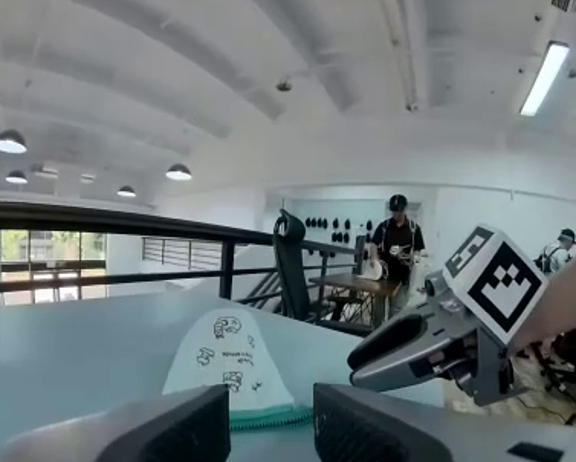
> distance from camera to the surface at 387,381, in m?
That's 0.18 m.
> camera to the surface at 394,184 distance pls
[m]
It's roughly 3.89 m from the lens.
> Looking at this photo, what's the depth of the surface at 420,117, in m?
3.65 m from the camera.
